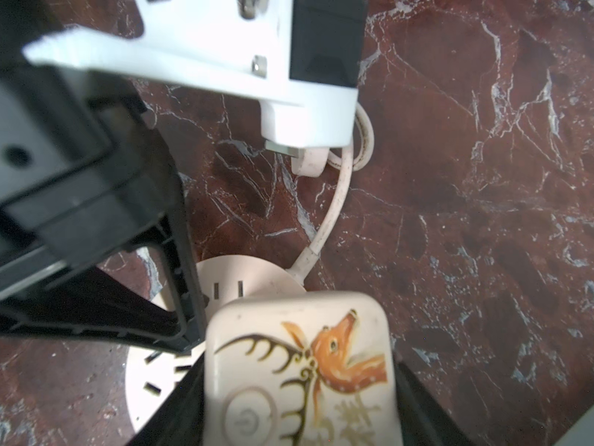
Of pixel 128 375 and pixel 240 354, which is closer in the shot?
pixel 240 354

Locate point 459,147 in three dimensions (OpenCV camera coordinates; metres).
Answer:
(0.123, -0.053, 0.187)

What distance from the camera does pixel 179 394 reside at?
6.7 cm

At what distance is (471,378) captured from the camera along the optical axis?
15.7 cm

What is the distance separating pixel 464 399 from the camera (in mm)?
155

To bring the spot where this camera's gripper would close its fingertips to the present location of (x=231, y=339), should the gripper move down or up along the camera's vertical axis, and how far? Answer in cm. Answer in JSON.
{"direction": "up", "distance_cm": 1.9}

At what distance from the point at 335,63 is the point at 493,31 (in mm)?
228

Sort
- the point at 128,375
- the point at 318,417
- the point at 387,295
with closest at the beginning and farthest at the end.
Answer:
the point at 318,417, the point at 128,375, the point at 387,295

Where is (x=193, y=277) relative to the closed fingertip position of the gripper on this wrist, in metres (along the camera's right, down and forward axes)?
(-0.041, -0.030, 0.001)

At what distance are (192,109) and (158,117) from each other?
0.081 feet

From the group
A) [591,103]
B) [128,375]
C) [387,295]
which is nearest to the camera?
[128,375]

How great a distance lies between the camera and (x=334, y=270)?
166 millimetres

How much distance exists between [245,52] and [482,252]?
0.19 meters

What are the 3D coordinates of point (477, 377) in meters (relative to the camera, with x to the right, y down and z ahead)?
(0.114, 0.090, 0.158)

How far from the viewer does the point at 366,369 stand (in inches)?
2.86

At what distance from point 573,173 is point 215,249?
269mm

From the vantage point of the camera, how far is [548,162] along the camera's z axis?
7.43 inches

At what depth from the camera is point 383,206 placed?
0.576 feet

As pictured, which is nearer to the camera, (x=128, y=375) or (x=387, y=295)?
(x=128, y=375)

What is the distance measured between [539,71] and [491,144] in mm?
82

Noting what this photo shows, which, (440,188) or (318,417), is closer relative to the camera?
(318,417)

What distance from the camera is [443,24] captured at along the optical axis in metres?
0.21

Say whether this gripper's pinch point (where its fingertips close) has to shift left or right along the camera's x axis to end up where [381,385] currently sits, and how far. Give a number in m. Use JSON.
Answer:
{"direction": "right", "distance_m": 0.023}

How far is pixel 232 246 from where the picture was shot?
165mm

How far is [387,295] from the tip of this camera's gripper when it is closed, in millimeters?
90

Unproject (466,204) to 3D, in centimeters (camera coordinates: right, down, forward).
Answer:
(12.2, -1.2, 17.9)

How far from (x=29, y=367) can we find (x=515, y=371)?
295mm
